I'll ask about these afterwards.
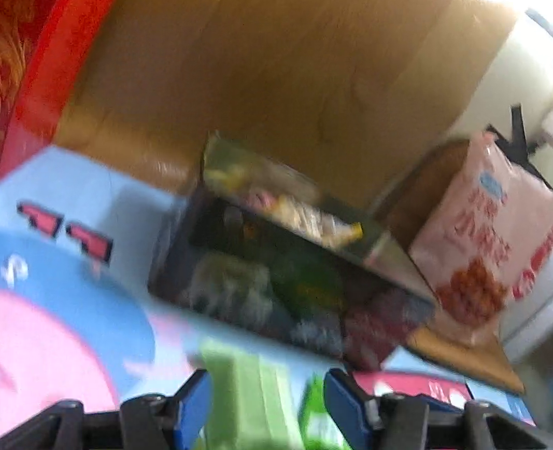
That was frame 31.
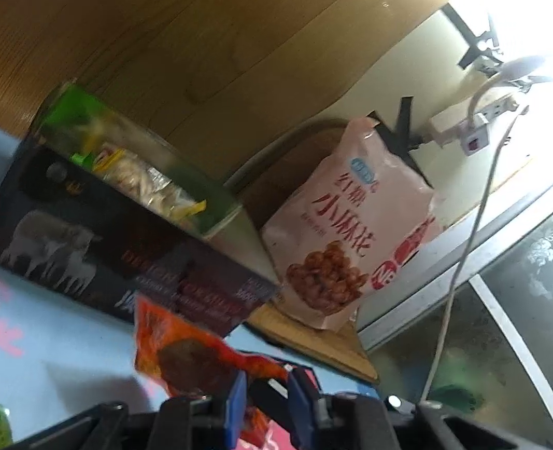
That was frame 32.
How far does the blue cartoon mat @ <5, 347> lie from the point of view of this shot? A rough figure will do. 15 centimetres
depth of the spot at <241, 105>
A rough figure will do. 37 centimetres
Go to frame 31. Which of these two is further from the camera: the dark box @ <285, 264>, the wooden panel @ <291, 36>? the wooden panel
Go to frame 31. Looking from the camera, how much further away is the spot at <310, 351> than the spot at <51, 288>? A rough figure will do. 8 centimetres
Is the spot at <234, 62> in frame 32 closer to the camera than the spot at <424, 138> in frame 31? yes
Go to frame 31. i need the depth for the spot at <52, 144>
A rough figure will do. 30 centimetres
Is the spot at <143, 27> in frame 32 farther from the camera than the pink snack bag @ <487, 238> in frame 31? no
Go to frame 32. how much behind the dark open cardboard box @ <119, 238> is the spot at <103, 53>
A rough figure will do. 9 centimetres
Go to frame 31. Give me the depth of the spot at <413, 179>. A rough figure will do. 44 centimetres
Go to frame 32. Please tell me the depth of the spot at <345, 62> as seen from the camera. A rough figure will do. 36 centimetres
